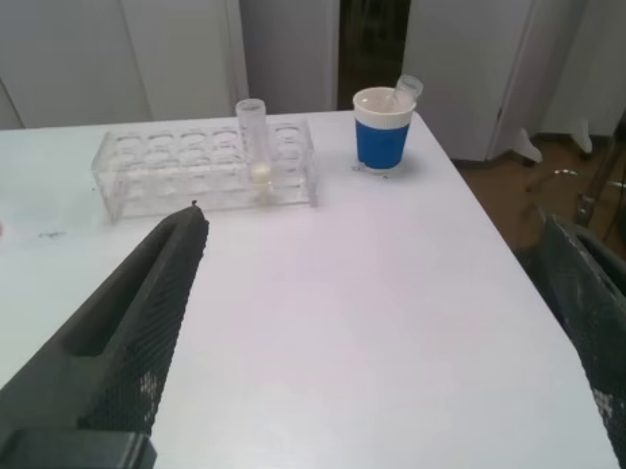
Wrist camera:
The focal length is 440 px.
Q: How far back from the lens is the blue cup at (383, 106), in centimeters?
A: 54.7
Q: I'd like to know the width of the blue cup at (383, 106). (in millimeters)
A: 65
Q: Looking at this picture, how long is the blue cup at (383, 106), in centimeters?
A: 10.1
